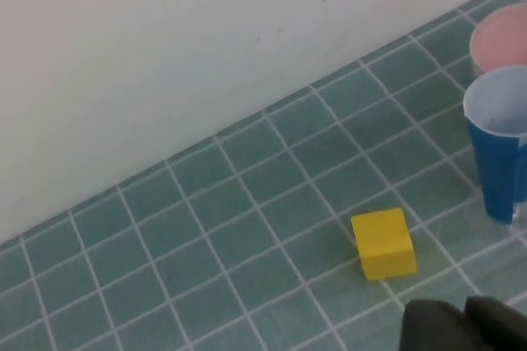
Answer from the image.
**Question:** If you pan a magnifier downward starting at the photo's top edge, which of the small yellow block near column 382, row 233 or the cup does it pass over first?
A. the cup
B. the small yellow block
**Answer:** A

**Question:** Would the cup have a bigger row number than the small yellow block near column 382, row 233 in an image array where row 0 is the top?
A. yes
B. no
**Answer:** B

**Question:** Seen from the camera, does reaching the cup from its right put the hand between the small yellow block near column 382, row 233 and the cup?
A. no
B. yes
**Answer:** A

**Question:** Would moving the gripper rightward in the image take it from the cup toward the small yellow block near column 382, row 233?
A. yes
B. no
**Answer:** B

